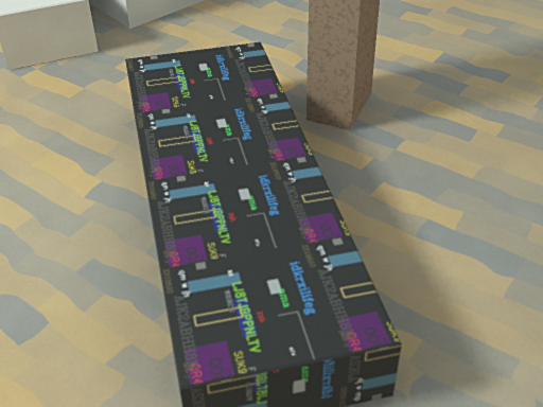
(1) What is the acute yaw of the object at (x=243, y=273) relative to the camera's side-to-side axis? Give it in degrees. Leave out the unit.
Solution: 77
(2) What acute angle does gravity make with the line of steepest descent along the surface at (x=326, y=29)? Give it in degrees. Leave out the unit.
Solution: 0
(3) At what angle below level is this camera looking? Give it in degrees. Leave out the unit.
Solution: 41
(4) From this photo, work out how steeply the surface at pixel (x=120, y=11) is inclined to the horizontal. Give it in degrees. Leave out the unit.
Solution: 90
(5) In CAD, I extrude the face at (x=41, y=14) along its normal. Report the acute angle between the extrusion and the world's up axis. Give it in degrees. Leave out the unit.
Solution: 89
